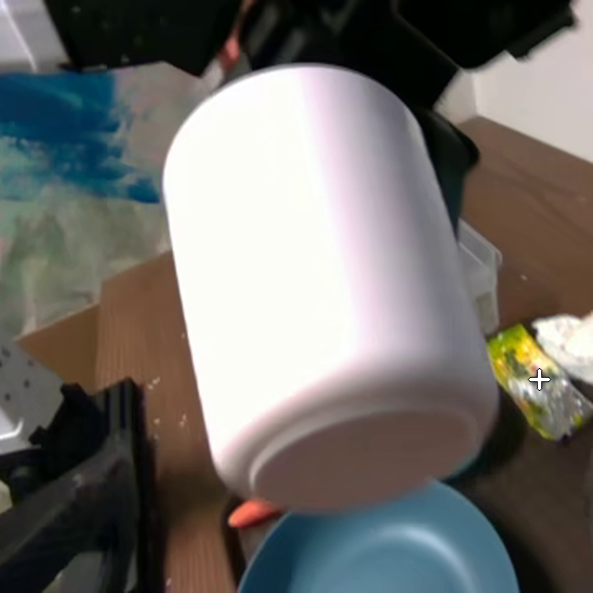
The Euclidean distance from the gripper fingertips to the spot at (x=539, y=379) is 0.449 m.
